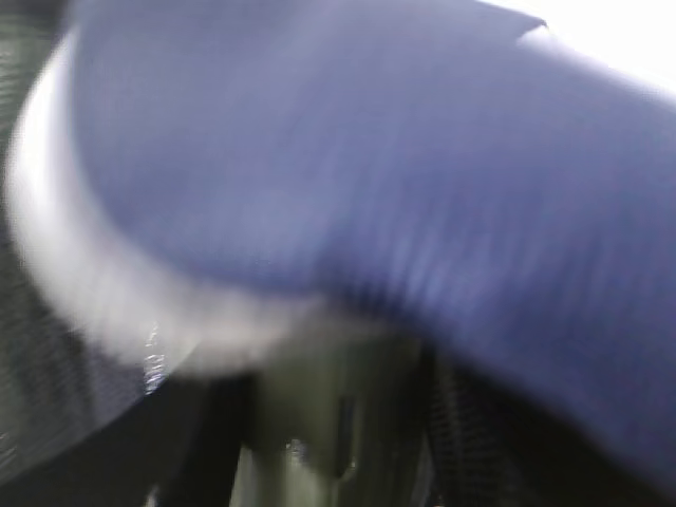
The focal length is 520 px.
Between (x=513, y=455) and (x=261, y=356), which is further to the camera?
(x=261, y=356)

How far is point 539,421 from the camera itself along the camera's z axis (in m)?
0.07

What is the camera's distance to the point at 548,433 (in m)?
0.07

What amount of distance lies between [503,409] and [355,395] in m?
0.03

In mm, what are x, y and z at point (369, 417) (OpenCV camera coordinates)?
(5, 34, 96)

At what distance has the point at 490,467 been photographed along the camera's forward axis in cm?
7.2

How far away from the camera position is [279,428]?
0.326ft

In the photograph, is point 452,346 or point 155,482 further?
point 452,346

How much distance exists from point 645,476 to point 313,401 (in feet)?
0.18

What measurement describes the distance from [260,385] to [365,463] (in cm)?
2.5

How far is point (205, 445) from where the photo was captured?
0.08m

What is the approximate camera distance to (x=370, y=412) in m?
0.10

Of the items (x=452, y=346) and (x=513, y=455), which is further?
(x=452, y=346)

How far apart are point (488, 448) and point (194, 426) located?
1.63 inches

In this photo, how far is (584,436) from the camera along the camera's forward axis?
2.81 inches

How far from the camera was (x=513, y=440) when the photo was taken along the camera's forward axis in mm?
69

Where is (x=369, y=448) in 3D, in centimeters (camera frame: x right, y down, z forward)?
(0.5, 4.0, 9.6)

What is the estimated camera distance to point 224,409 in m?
0.09

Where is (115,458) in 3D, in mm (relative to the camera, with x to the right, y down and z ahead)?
(-28, 28, 65)

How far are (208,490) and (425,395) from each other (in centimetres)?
4.7
